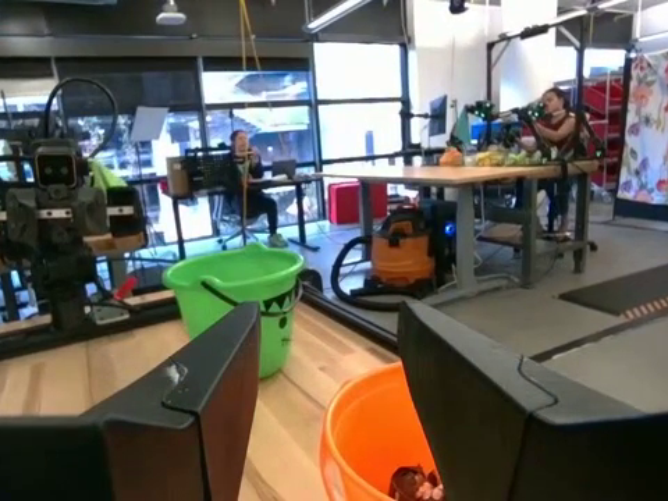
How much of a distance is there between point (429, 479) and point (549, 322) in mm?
2739

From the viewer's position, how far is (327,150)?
16.914 feet

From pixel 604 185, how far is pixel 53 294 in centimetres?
580.1

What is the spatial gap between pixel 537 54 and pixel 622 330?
2815 mm

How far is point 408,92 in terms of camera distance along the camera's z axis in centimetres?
512.3

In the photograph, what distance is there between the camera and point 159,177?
182.14 inches

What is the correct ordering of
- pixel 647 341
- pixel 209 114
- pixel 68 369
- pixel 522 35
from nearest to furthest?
pixel 68 369 < pixel 647 341 < pixel 522 35 < pixel 209 114

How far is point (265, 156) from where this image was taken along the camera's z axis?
4979 millimetres

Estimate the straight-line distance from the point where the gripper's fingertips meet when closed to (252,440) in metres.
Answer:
0.36

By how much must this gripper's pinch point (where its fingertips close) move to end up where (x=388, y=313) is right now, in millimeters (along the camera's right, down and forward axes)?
(359, 403, 2956)

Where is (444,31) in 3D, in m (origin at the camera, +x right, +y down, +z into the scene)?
(1.140, -2.275, 4.755)

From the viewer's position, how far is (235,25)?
462.2 centimetres

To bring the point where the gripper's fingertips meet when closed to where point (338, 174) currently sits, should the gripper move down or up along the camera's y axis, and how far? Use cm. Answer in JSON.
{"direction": "up", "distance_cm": 61.8}

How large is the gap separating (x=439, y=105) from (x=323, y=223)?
6.178 ft

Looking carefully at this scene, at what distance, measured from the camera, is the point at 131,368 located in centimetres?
57.5

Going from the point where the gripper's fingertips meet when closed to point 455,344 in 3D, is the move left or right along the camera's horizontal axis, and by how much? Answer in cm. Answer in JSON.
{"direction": "right", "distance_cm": 2.0}

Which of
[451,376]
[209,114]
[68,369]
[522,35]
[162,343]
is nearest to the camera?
[451,376]

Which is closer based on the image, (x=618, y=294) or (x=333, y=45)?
(x=618, y=294)

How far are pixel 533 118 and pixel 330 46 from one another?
2.48 metres

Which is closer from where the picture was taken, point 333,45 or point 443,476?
point 443,476

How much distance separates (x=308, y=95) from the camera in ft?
16.46

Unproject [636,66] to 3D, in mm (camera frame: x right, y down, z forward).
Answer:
(3048, -1865, 4763)

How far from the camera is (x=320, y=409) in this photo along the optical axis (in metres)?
0.47

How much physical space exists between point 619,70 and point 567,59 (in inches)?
44.63

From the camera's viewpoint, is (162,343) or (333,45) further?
(333,45)

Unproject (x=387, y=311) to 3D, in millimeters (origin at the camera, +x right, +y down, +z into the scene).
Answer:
(355, 407, 3098)

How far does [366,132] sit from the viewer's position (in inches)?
206.53
